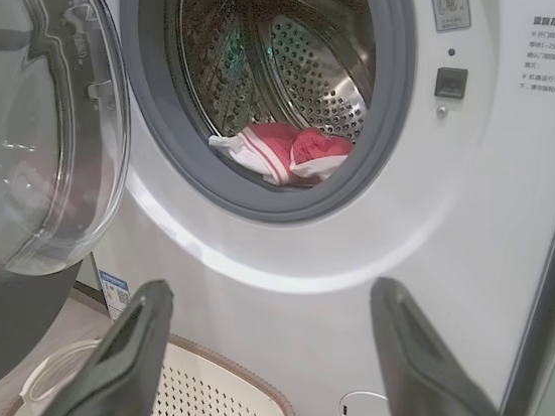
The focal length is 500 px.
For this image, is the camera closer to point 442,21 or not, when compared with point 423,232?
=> yes
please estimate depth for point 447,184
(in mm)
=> I'd estimate 431 mm.
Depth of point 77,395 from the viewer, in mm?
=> It's roughly 75 mm from the lens.
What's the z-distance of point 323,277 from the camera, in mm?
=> I'd estimate 548 mm.
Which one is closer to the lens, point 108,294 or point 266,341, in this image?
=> Point 266,341, by the look of it.
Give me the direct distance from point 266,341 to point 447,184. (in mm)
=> approx 323 mm
